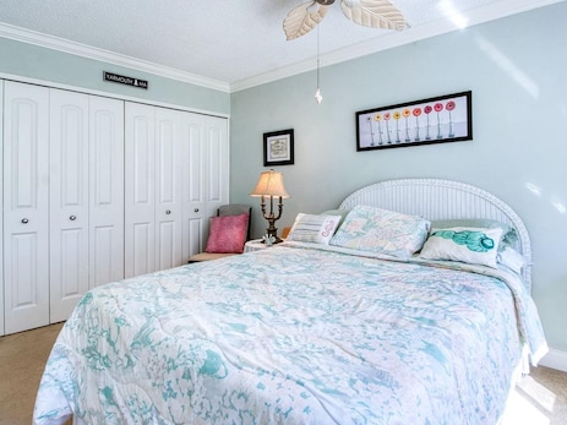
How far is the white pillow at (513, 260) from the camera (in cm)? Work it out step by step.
Edges: (497, 251), (525, 266)
True size: about 19.1 cm
Apparent size = sqrt((525 - 497)^2 + (266 - 251)^2) = 32 px
Focal length: about 360 px
Depth = focal length * true size / apparent size = 360 * 19.1 / 32 = 214.9 cm
